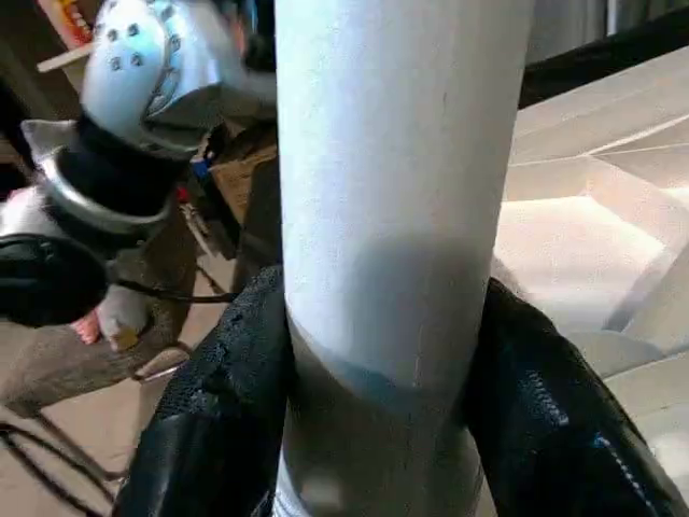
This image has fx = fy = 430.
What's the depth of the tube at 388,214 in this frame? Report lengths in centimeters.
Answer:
6.7
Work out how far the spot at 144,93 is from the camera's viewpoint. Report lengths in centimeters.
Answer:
20.1
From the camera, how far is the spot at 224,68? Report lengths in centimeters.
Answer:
19.6
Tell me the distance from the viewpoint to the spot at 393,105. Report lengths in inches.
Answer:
2.5
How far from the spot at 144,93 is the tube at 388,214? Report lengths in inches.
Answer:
7.2
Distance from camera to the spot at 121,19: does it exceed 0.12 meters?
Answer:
yes
